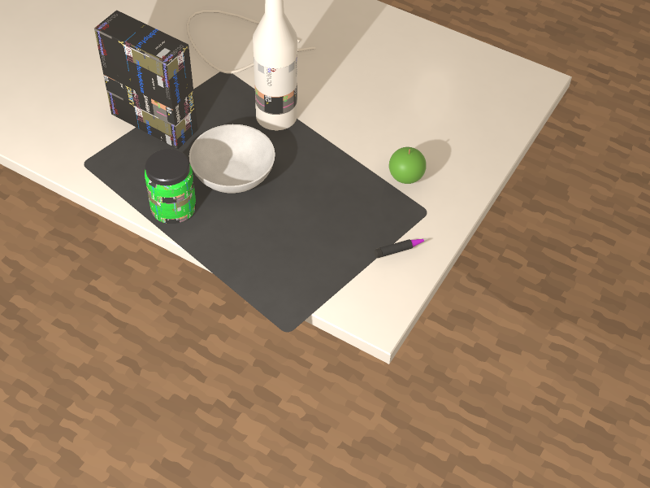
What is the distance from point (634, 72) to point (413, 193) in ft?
6.091

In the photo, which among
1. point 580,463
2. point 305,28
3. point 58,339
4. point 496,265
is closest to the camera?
point 305,28

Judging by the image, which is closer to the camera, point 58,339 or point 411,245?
point 411,245

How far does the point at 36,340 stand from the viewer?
8.566ft

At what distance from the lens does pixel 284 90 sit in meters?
1.749

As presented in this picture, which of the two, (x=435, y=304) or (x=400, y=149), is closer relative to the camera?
(x=400, y=149)

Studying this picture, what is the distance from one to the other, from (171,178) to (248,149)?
0.216 metres

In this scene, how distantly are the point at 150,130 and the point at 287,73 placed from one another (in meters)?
0.275

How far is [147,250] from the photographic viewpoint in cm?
280.2

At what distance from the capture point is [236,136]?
5.801ft

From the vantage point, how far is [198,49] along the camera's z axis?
1.952 m

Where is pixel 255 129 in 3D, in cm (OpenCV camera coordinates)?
(-12.2, -20.1, 175.1)

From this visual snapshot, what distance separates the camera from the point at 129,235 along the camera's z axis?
9.292 ft

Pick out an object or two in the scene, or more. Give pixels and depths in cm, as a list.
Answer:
- bowl [231, 158]: 177.0 cm
- box [147, 78]: 168.7 cm

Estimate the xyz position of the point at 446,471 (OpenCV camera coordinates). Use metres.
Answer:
(0.294, 0.550, 2.411)

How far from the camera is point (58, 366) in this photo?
8.413 ft

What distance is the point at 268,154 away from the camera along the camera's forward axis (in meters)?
1.742

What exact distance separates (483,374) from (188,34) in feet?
3.877
